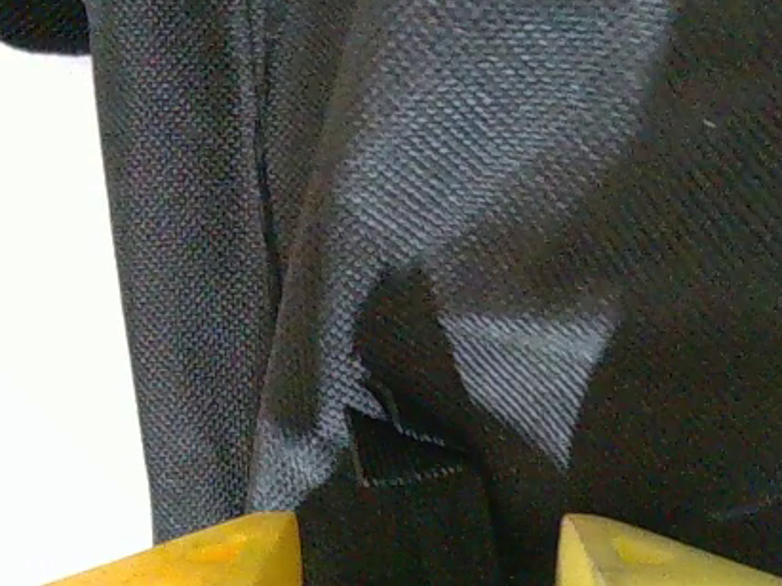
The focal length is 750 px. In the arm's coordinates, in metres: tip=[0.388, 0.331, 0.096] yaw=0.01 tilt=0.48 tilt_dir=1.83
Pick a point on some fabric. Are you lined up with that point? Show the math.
Fabric: pixel (577, 168)
Going straight down, the gripper lands at: (431, 543)
Error right in the image: about 0.017 m
Error up in the image: about 0.047 m
Image right, in the arm's axes = (cos(yaw), sin(yaw)) = (cos(0.01), sin(0.01)) = (1.000, 0.010)
Image up, in the arm's axes = (-sin(yaw), cos(yaw)) = (-0.010, 1.000)
Move = error right * image right + error up * image up = 0.017 * (1.000, 0.010) + 0.047 * (-0.010, 1.000) = (0.017, 0.047) m
Target = tip + move = (0.388, 0.331) + (0.017, 0.047) = (0.405, 0.378) m
Distance to move = sqrt(0.017^2 + 0.047^2) = 0.050 m
Lined up (within 0.02 m)? 0.050 >= 0.02, so no
